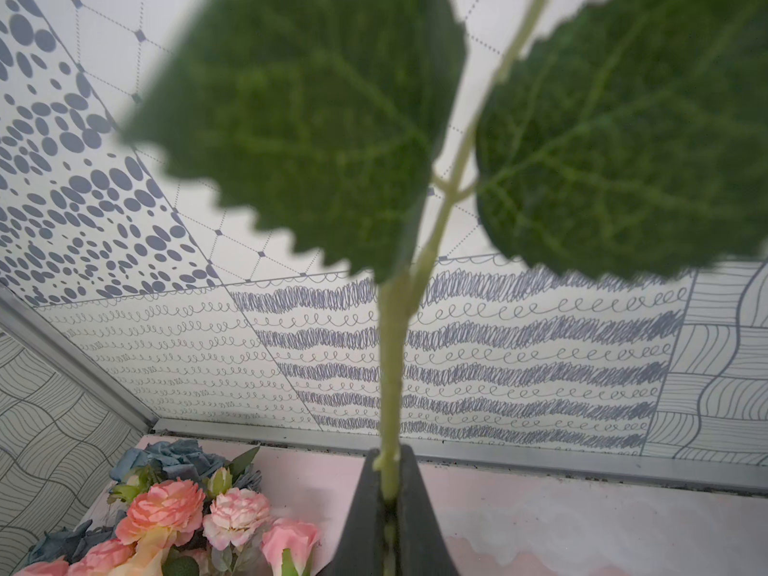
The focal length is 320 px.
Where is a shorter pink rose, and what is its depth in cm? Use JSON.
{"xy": [294, 536], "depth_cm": 34.1}
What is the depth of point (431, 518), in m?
0.068
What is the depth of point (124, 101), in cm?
24.9
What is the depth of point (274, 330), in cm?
37.9
